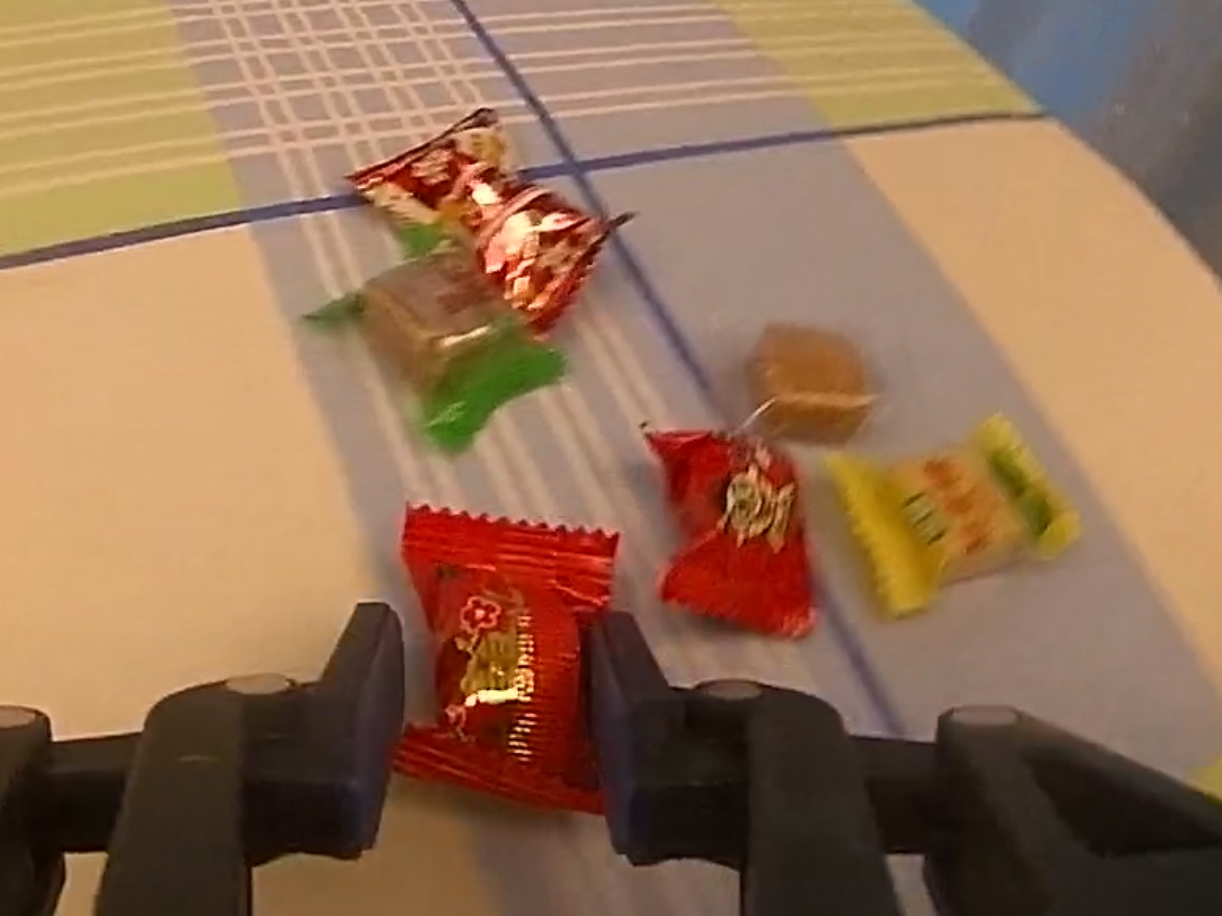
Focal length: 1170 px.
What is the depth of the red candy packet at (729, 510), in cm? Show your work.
Actual span ~ 3.2 cm
Edge pixels: (723, 433), (739, 624)
Span in the image = sqrt((739 - 723)**2 + (624 - 433)**2) = 192 px
Distance = focal length * actual span / span in the image = 1170 * 3.2 / 192 = 19.5 cm
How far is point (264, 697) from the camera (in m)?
0.104
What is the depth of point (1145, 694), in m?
0.188
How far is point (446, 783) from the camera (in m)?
0.157
